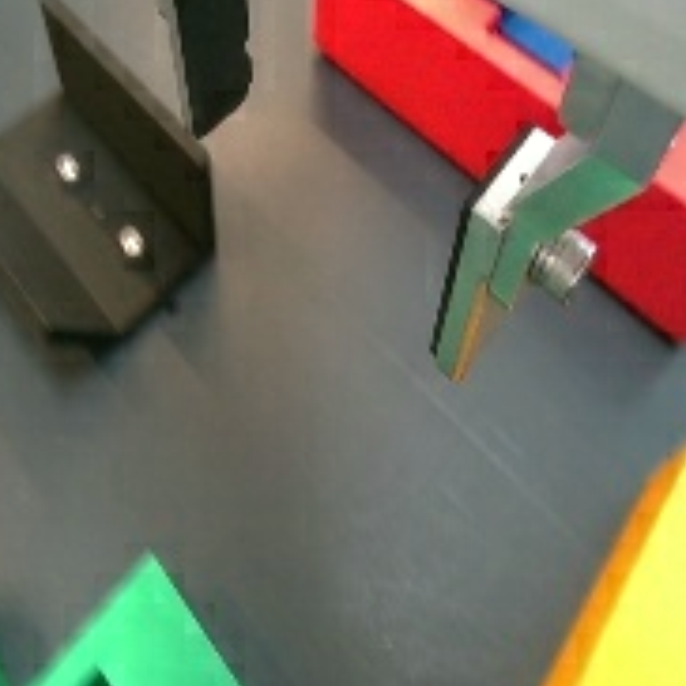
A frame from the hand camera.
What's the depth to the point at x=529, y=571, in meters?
0.234 meters
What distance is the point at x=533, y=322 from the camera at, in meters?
0.283 meters
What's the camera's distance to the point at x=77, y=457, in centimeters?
23.1 centimeters
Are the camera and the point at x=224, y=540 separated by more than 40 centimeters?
no
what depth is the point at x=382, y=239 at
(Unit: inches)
11.6 inches
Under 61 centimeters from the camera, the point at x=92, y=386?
yes
